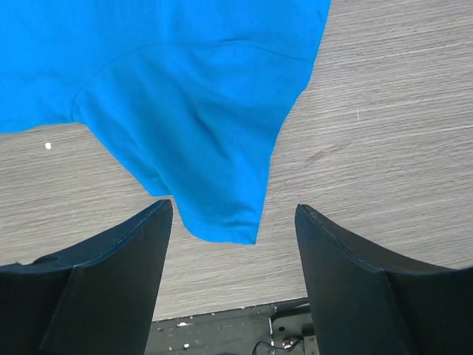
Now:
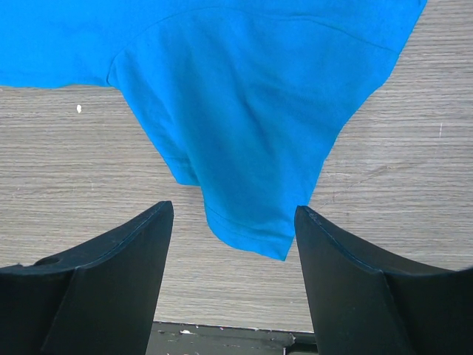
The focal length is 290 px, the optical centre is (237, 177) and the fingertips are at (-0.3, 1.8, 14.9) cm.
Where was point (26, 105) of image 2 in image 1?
out of view
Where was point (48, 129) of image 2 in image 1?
[21, 169]
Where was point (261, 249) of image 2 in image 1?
[233, 238]
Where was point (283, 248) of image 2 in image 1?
[252, 233]
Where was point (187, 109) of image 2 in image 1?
[148, 132]
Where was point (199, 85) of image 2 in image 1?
[155, 110]
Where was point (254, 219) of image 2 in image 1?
[223, 214]
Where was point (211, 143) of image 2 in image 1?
[174, 158]
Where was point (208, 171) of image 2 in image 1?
[176, 181]
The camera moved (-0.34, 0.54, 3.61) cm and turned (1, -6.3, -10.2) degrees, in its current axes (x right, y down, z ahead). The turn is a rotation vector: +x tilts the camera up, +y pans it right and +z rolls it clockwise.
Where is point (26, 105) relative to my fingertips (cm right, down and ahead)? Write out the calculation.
Same point in image 1: out of view, so can't triangulate
Depth by eye ≈ 21.8 cm
Right of the camera ≈ -16.0 cm
Down from the camera ≈ -5.5 cm
From the fingertips = (right, down, depth) - fingertips = (-16.0, -5.5, 21.8) - (-0.3, 1.8, 14.9) = (-15.7, -7.3, 6.9) cm
Between the fingers? no
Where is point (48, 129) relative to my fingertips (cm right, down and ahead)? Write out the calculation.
Same point in image 1: (21, 169)
Lens distortion: small
Without the rotation = (21, 169) rotated by (-1, 6.3, 10.2) degrees = (71, 142)
Shift in x = 71 - 48 = 23 px
Pixels from centre = 71 - 237 = -166 px
Depth = (focal length · move right - pixels from centre · move ahead) / shift = (290 · (-0.34) - (-166) · 3.61) / 23 = (-98.6 - (-599.26)) / 23 = 500.66 / 23 = 21.8 cm
Right of the camera ≈ -14.4 cm
Down from the camera ≈ -3.6 cm
From the fingertips = (right, down, depth) - fingertips = (-14.4, -3.6, 21.8) - (-0.3, 1.8, 14.9) = (-14.1, -5.4, 6.9) cm
Between the fingers? no
